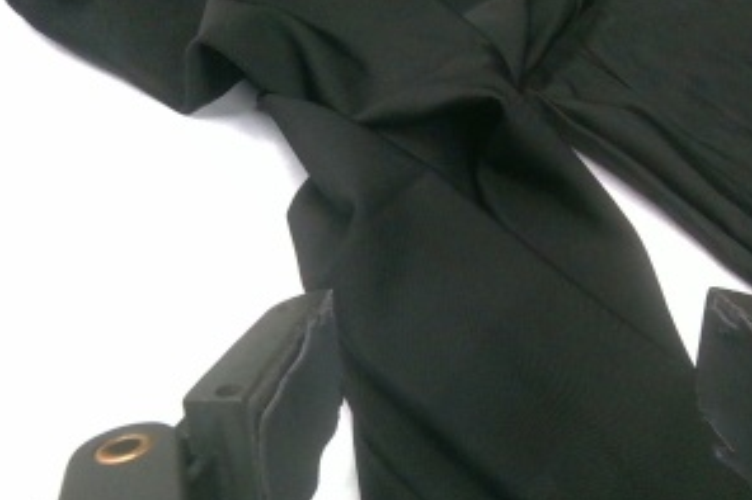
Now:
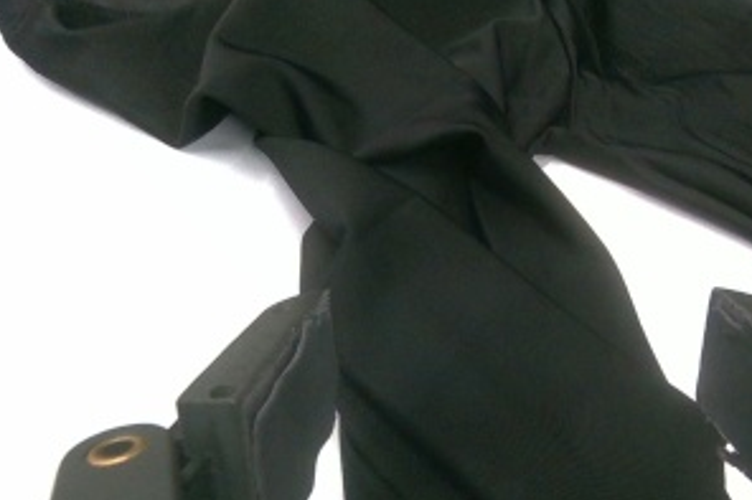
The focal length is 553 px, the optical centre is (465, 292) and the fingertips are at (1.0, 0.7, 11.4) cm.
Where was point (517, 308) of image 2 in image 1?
[541, 292]
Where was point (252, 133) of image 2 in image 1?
[256, 92]
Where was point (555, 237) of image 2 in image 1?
[576, 214]
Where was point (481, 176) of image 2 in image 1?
[494, 146]
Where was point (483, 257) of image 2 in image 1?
[503, 237]
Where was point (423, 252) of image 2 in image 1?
[441, 229]
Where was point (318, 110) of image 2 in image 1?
[323, 66]
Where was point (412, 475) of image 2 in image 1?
[432, 469]
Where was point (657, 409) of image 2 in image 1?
[687, 398]
